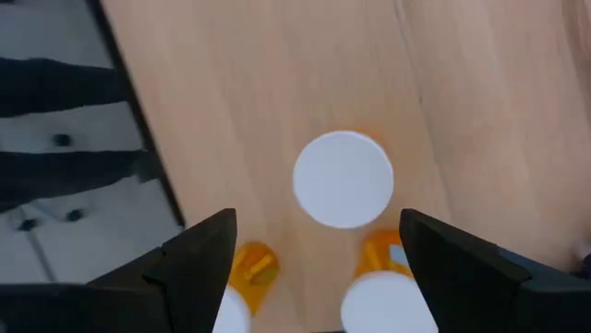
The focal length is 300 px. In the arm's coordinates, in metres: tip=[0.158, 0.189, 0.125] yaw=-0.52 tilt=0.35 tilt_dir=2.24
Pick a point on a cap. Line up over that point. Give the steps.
Cap: at (343, 178)
Where the gripper would land: (337, 196)
Offset right in the image ≈ 0.003 m
Offset up in the image ≈ 0.009 m
Image right, in the arm's axes = (cos(yaw), sin(yaw)) = (cos(-0.52), sin(-0.52)) = (0.868, -0.497)
Image up, in the arm's axes = (-sin(yaw), cos(yaw)) = (0.497, 0.868)
Move = offset right * image right + offset up * image up = 0.003 * (0.868, -0.497) + 0.009 * (0.497, 0.868) = (0.007, 0.006) m
Target = tip + move = (0.158, 0.189) + (0.007, 0.006) = (0.165, 0.195) m
Distance to move = sqrt(0.007^2 + 0.006^2) = 0.009 m
Already lined up (within 0.02 m)? 0.009 < 0.02, so yes
